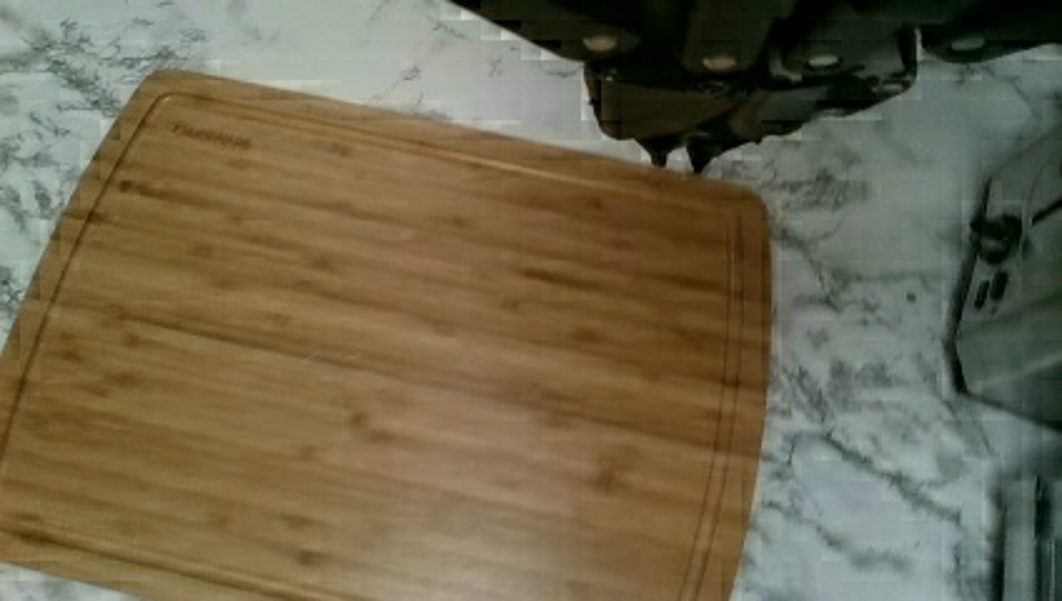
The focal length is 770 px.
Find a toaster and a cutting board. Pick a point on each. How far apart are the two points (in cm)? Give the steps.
Toaster: pixel (1015, 311), depth ~ 38.7 cm
Cutting board: pixel (376, 349), depth ~ 43.6 cm
Gap in the image plane ~ 33.0 cm
Depth gap = 43.6 - 38.7 = 4.9 cm
Straight-line distance = sqrt(gap in the image plane**2 + depth gap**2) = sqrt(33.0**2 + 4.9**2) = 33.4 cm
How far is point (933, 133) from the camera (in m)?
0.506
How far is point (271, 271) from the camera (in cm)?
44.8
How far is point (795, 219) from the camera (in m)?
0.485
